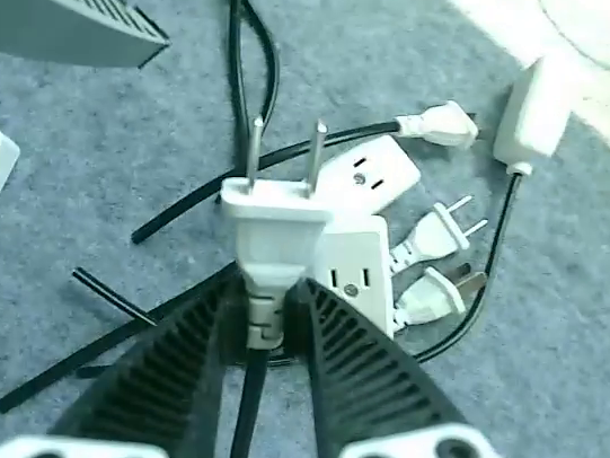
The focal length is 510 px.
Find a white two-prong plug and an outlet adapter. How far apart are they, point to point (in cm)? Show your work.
White two-prong plug: at (281, 219), depth ≈ 11.3 cm
Outlet adapter: at (353, 257), depth ≈ 19.2 cm
Offset across the image ≈ 3.1 cm
Depth offset = 19.2 - 11.3 = 7.9 cm
Distance = sqrt(offset across the image^2 + depth offset^2) = sqrt(3.1^2 + 7.9^2) = 8.5 cm
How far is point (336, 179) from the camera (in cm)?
21.7
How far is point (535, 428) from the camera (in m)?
0.22
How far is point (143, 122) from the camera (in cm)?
22.9
